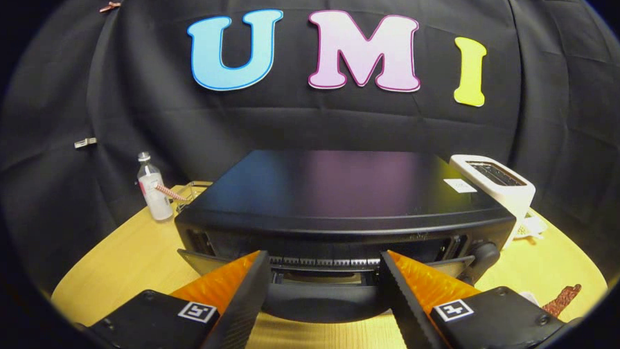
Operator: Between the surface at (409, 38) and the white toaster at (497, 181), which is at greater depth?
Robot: surface at (409, 38)
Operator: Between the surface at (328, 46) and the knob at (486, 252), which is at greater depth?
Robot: surface at (328, 46)
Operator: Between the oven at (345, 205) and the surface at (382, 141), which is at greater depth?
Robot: surface at (382, 141)
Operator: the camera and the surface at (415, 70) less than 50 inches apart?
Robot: Yes
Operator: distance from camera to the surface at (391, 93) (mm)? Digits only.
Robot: 625
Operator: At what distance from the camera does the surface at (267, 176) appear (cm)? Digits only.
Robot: 25.7
